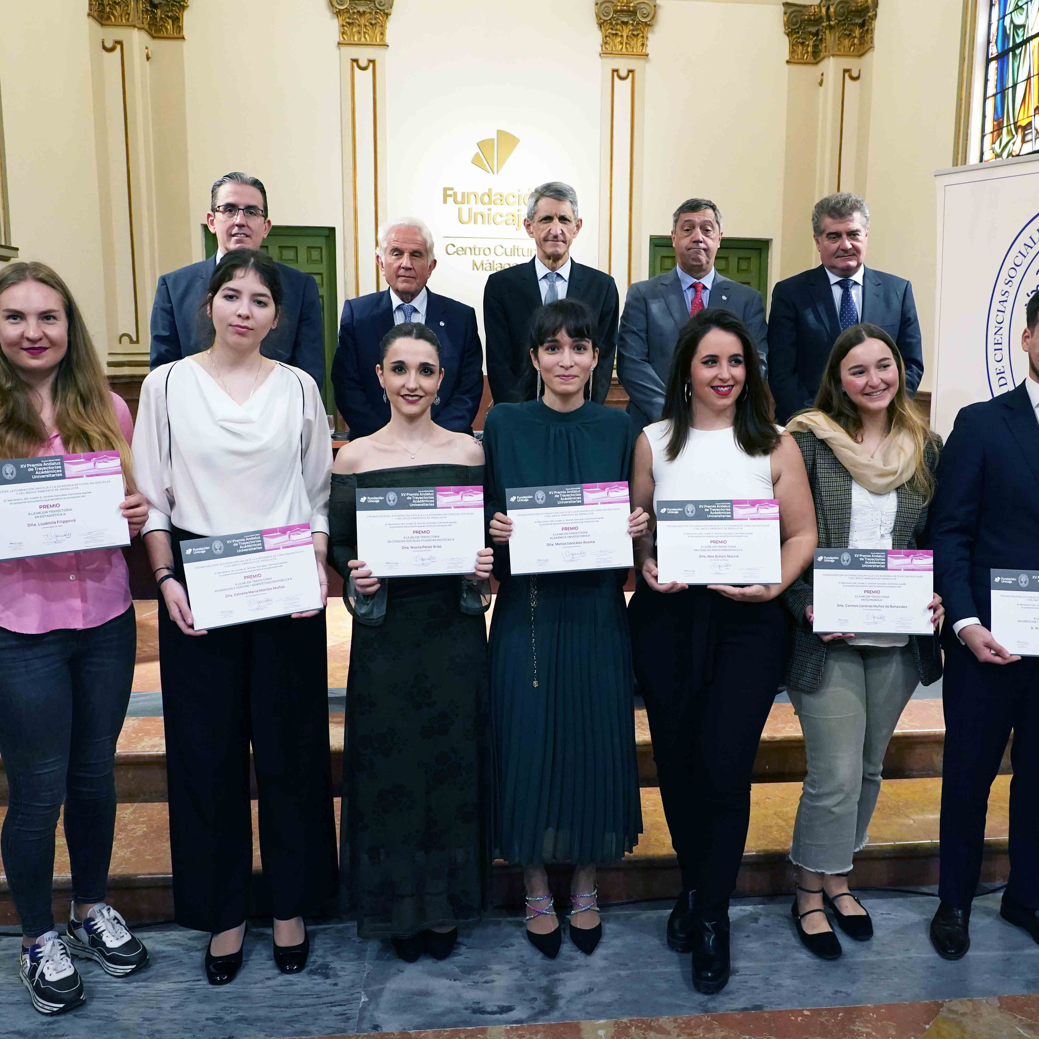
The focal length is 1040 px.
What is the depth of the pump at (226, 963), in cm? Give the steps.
Edge pixels: (208, 943), (208, 982)
Actual size across the view: about 10.2 cm
Apparent size = 982 - 943 = 39 px
Distance from the camera = focal length * actual size / apparent size = 1040 * 10.2 / 39 = 272.0 cm
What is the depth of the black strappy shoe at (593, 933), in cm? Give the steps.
Edge pixels: (581, 894), (588, 954)
Actual size across the view: about 16.5 cm
Apparent size = sqrt((588 - 581)^2 + (954 - 894)^2) = 60 px
Distance from the camera = focal length * actual size / apparent size = 1040 * 16.5 / 60 = 286.0 cm
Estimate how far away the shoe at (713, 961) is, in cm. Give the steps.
Edge pixels: (710, 920), (712, 993)
Actual size across the view: about 19.1 cm
Apparent size = sqrt((712 - 710)^2 + (993 - 920)^2) = 73 px
Distance from the camera = focal length * actual size / apparent size = 1040 * 19.1 / 73 = 272.1 cm
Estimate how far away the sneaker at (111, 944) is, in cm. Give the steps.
Edge pixels: (73, 917), (122, 976)
Actual size across the view: about 20.2 cm
Apparent size = sqrt((122 - 73)^2 + (976 - 917)^2) = 77 px
Distance from the camera = focal length * actual size / apparent size = 1040 * 20.2 / 77 = 272.8 cm
